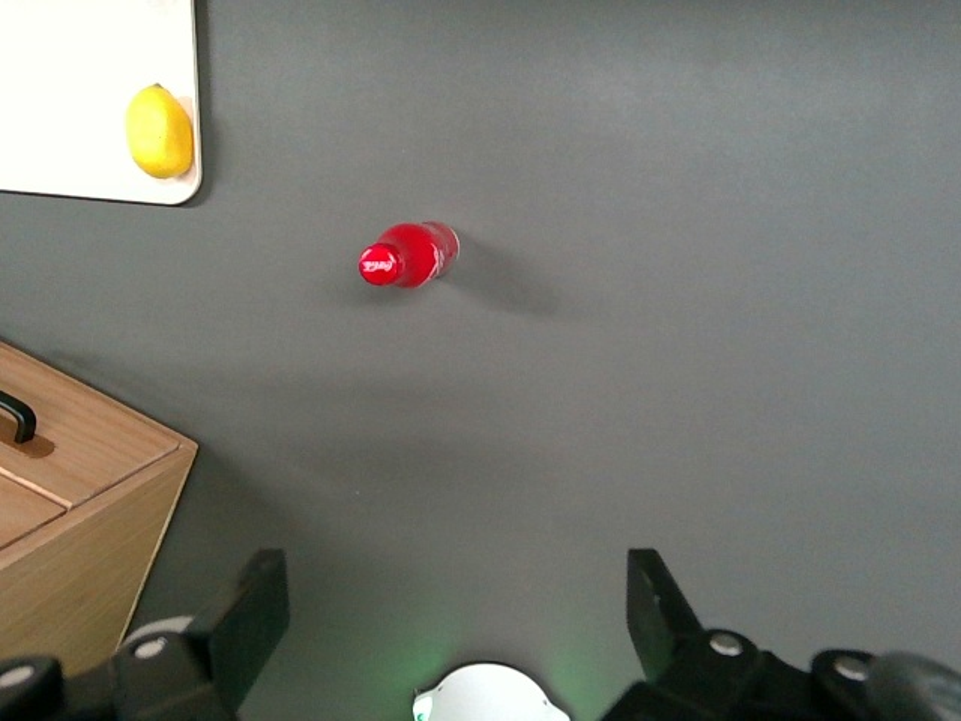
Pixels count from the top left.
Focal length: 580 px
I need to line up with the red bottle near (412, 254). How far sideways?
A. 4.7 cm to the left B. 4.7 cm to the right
A
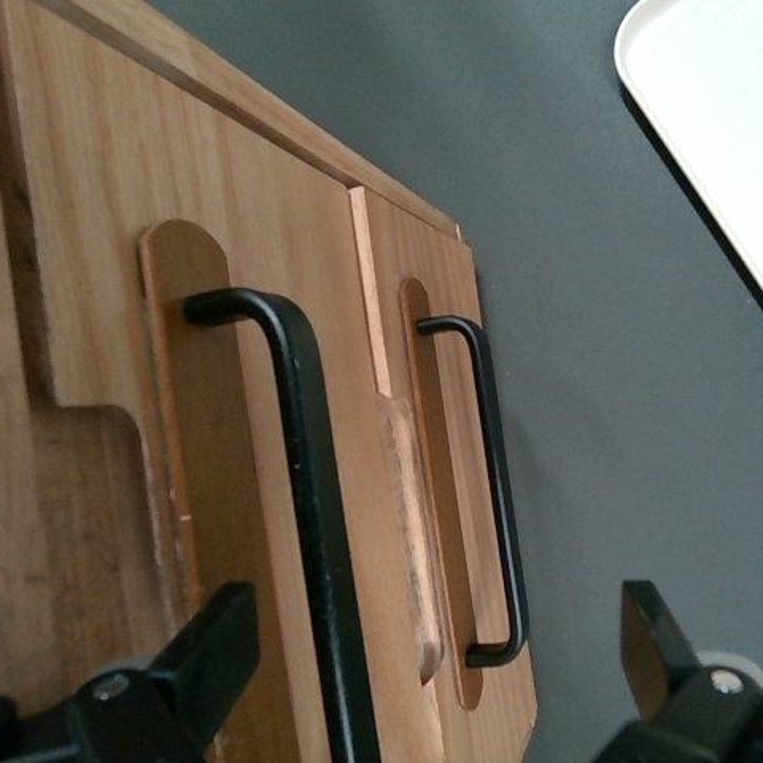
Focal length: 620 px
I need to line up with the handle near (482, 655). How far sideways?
1.3 cm to the right
